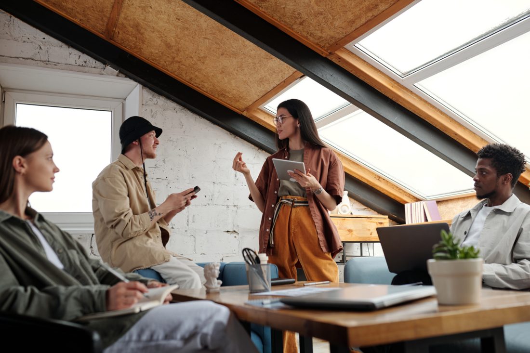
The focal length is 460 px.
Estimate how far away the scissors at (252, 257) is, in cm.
151.7
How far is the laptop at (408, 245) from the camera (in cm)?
169.9
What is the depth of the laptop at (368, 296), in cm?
99.7
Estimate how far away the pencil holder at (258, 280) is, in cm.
148.4
